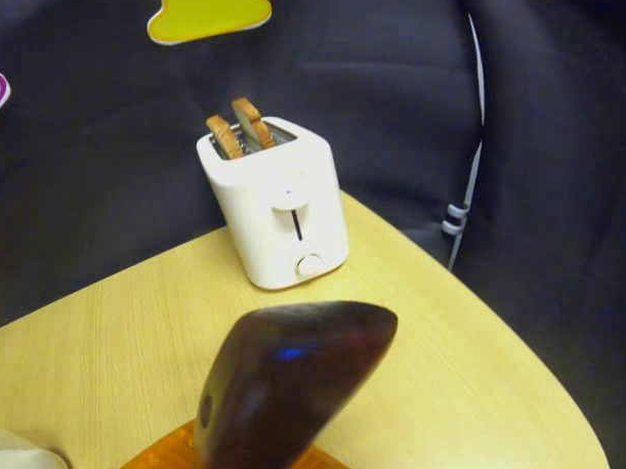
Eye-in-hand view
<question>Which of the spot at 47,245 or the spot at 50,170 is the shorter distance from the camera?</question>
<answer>The spot at 50,170</answer>
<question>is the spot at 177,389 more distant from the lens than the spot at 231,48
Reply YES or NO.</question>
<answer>NO</answer>
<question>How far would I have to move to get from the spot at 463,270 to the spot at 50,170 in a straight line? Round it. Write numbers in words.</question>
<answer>Sixty-eight centimetres</answer>
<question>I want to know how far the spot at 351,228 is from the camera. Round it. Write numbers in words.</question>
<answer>Forty-six centimetres</answer>
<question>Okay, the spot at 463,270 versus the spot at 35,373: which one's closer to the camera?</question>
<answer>The spot at 35,373</answer>
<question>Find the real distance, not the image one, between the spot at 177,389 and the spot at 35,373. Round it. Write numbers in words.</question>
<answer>Twenty-four centimetres</answer>
